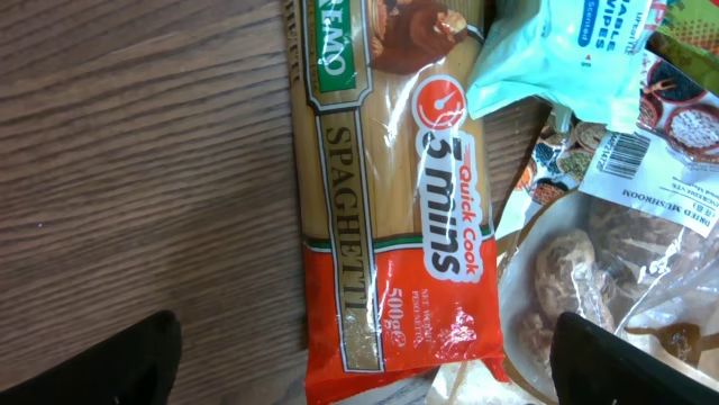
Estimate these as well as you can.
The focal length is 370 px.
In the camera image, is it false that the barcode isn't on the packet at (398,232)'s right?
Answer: Yes.
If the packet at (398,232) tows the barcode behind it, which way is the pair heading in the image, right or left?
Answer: Left.
